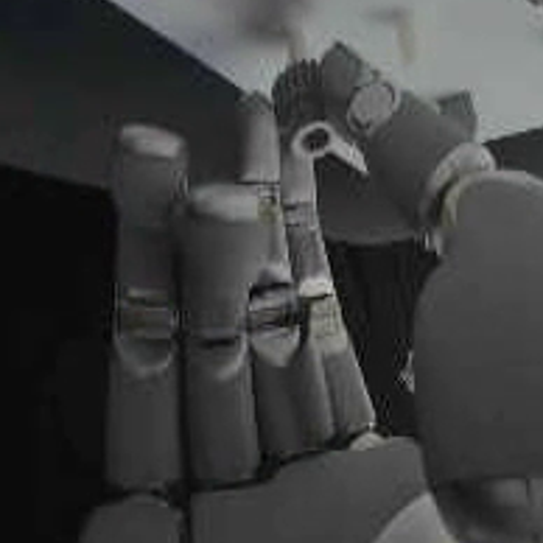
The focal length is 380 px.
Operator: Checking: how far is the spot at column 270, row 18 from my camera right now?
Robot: 11.9 centimetres
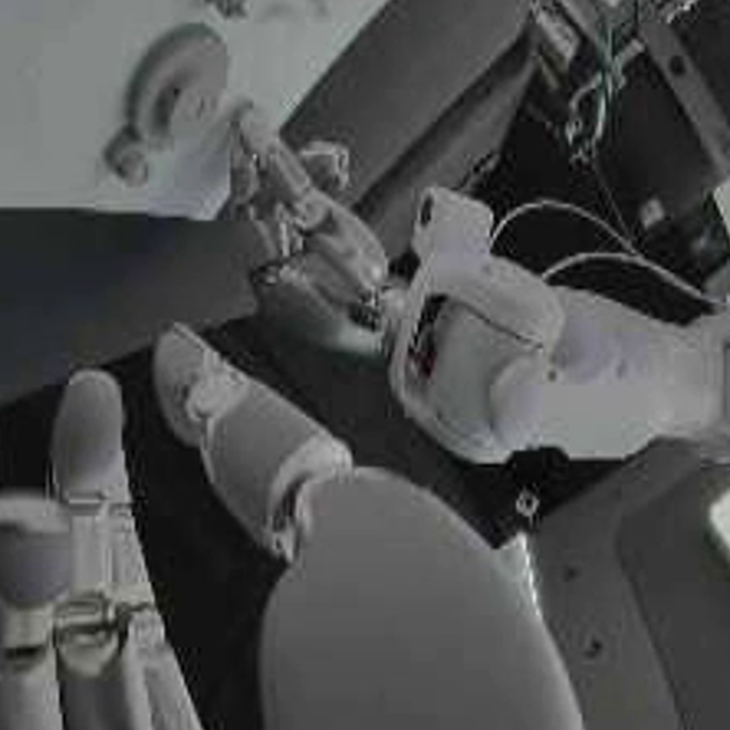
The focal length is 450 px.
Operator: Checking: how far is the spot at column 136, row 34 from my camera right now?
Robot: 17.0 centimetres
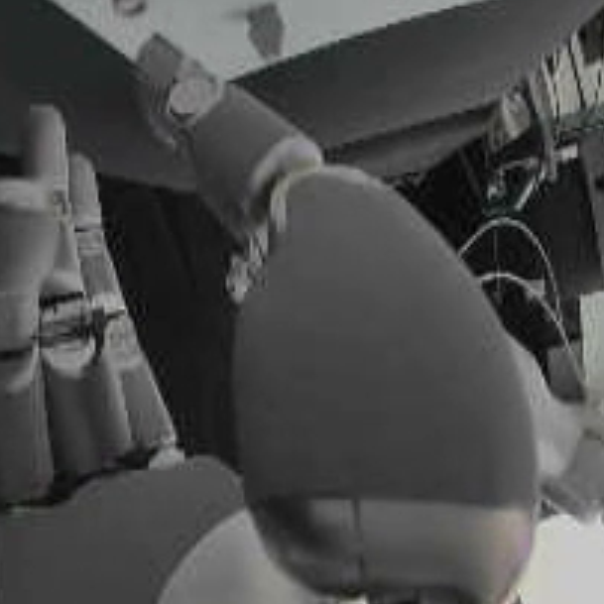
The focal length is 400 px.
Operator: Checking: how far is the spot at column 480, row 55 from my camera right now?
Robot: 40.0 centimetres
